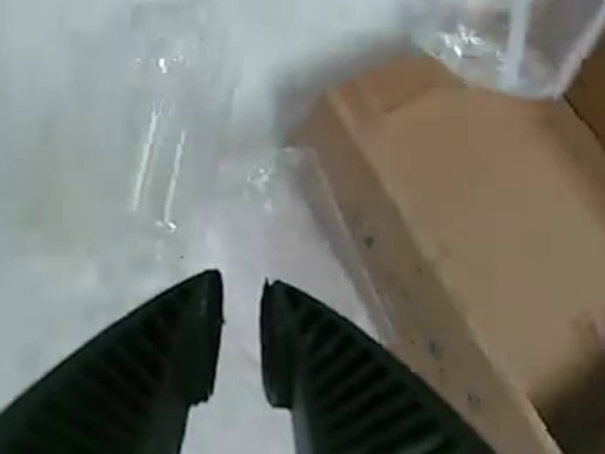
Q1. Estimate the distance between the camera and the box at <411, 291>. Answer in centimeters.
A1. 28.6 cm

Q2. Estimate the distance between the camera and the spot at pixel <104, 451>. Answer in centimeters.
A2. 9.1 cm

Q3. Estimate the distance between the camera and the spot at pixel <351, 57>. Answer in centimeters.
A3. 33.1 cm

